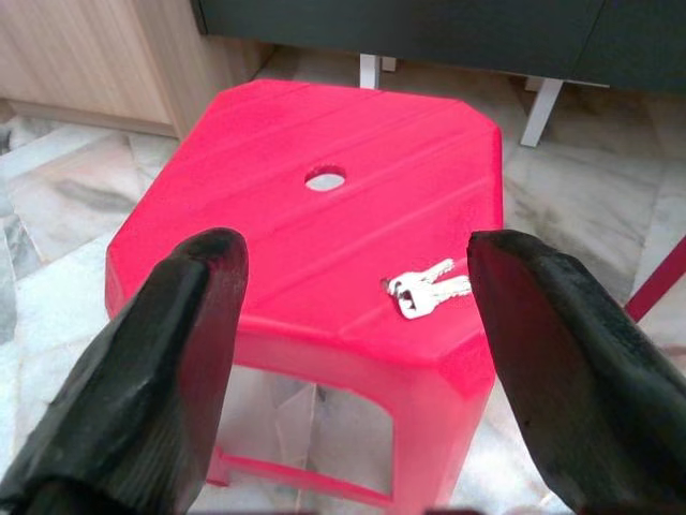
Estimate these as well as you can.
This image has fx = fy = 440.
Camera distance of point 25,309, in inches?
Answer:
Roughly 30.9 inches.
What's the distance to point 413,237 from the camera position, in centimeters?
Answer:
27.5 centimeters.
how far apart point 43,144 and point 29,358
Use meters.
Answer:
~0.610 meters
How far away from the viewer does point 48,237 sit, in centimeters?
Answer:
Looks like 88.7 centimeters.
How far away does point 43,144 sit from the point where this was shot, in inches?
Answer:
Approximately 42.3 inches.
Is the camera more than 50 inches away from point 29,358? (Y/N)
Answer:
N
